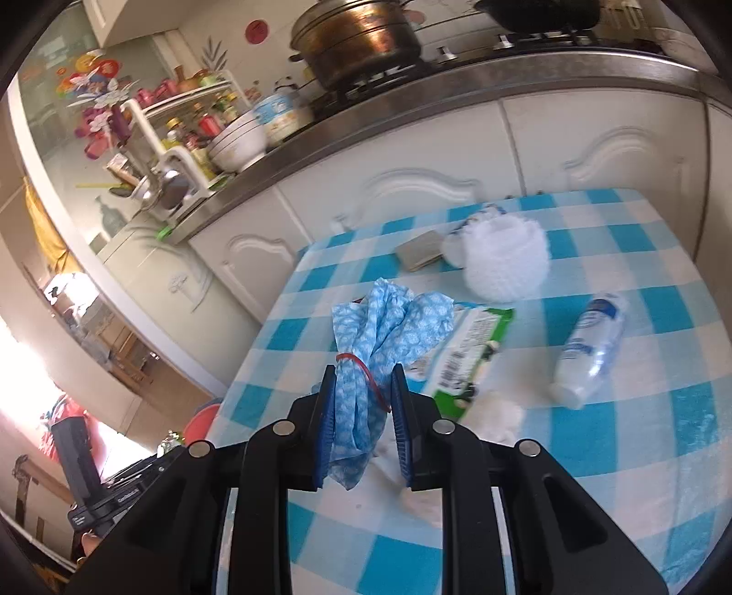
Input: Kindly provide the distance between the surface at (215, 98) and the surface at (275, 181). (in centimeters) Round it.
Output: Roughly 47 cm in a straight line.
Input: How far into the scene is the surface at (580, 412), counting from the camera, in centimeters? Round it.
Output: Estimated at 15 cm.
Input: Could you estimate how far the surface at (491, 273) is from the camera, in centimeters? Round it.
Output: It's about 23 cm away.
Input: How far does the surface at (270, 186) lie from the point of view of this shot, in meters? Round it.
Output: Its depth is about 0.48 m.
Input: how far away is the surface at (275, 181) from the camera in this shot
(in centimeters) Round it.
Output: The depth is 47 cm.
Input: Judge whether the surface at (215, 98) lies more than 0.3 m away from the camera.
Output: yep
